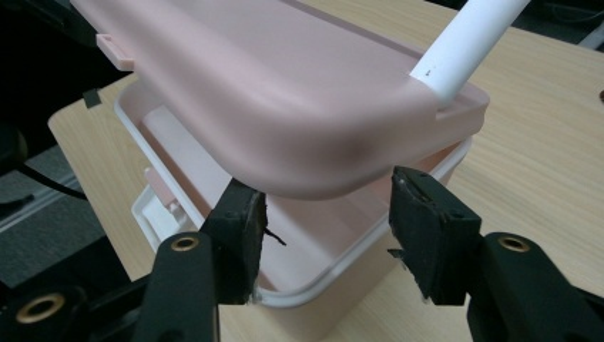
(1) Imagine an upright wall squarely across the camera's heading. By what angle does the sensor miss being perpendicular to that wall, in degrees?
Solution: 38 degrees
